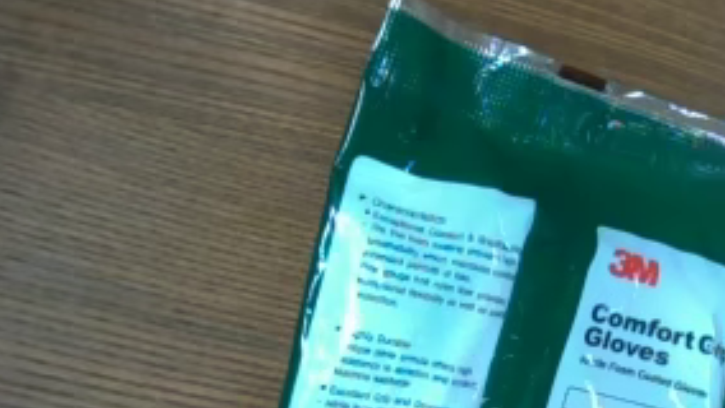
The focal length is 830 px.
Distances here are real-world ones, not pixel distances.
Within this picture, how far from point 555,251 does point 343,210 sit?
0.059 metres

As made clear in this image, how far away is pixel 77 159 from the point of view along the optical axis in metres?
0.220

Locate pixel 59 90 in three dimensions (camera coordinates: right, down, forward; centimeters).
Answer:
(-7.4, -2.8, 22.1)

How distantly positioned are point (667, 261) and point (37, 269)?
0.552 ft

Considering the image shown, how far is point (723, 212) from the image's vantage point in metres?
0.239

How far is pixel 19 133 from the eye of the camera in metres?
0.219

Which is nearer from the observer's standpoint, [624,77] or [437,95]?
[437,95]

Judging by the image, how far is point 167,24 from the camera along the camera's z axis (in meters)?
0.227

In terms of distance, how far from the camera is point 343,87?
23.4cm

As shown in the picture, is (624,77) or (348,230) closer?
(348,230)

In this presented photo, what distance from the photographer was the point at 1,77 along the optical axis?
0.219 meters

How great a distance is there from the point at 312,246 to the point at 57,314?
6.5cm

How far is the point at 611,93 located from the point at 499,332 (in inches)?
3.12

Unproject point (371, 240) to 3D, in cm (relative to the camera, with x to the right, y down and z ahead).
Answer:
(0.3, 1.0, 21.8)

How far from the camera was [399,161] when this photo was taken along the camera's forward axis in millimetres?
222

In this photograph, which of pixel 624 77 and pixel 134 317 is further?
pixel 624 77

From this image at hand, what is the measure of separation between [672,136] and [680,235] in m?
0.030

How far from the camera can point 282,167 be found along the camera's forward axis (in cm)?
22.9

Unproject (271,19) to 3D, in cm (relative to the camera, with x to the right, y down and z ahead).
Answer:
(-2.3, -5.0, 23.2)

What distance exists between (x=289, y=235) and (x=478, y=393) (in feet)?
0.217

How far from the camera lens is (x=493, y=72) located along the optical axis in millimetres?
232
